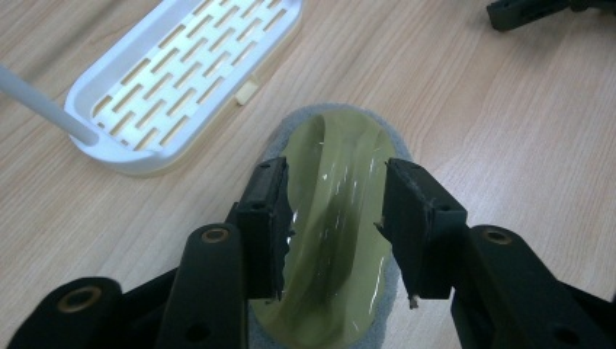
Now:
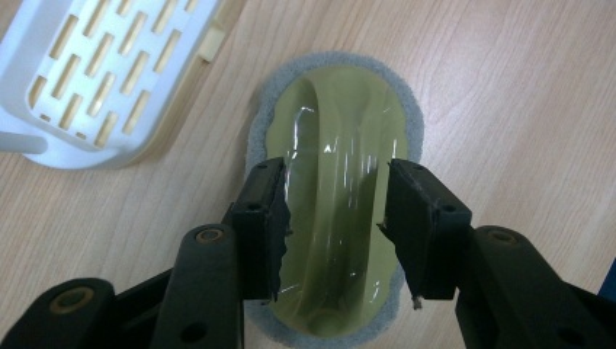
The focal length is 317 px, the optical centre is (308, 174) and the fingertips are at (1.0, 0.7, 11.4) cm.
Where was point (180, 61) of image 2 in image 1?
[219, 98]
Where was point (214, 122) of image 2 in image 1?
[235, 152]
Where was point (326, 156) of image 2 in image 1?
[322, 182]
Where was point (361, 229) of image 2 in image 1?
[347, 243]
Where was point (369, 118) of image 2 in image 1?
[363, 145]
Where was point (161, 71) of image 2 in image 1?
[202, 104]
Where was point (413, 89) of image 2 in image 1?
[406, 147]
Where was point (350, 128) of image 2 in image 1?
[347, 152]
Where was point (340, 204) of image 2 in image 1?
[329, 223]
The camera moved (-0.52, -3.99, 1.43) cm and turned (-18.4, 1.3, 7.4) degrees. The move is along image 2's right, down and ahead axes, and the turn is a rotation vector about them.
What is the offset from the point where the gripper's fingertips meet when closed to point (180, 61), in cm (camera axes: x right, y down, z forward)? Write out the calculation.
In image 1: (219, 98)
Lens distortion: small
Without the rotation = (219, 98) rotated by (18.4, -1.3, -7.4) degrees = (181, -9)
Parallax in y = -9 - 61 = -70 px
Pixels from centre = -9 - 174 = -183 px
Depth = (focal length · move down - pixels from centre · move ahead) / parallax = (317 · (-3.99) - (-183) · 1.43) / (-70) = (-1264.83 - (-261.69)) / (-70) = -1003.14 / (-70) = 14.3 cm
Right of the camera = (x - centre x) · depth / focal length = (180 - 308) · 14.3 / 317 = -5.8 cm
Down from the camera = (y - centre y) · depth / focal length = (61 - 174) · 14.3 / 317 = -5.1 cm
From the fingertips = (right, down, depth) - fingertips = (-5.8, -5.1, 14.3) - (1.0, 0.7, 11.4) = (-6.8, -5.8, 2.9) cm
Between the fingers? no
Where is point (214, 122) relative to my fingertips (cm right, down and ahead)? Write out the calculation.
In image 1: (235, 152)
Lens distortion: small
Without the rotation = (235, 152) rotated by (18.4, -1.3, -7.4) degrees = (212, 55)
Parallax in y = 55 - 122 = -67 px
Pixels from centre = 55 - 174 = -119 px
Depth = (focal length · move down - pixels from centre · move ahead) / parallax = (317 · (-3.99) - (-119) · 1.43) / (-67) = (-1264.83 - (-170.17)) / (-67) = -1094.66 / (-67) = 16.3 cm
Right of the camera = (x - centre x) · depth / focal length = (214 - 308) · 16.3 / 317 = -4.8 cm
Down from the camera = (y - centre y) · depth / focal length = (122 - 174) · 16.3 / 317 = -2.7 cm
From the fingertips = (right, down, depth) - fingertips = (-4.8, -2.7, 16.3) - (1.0, 0.7, 11.4) = (-5.8, -3.4, 4.9) cm
Between the fingers? no
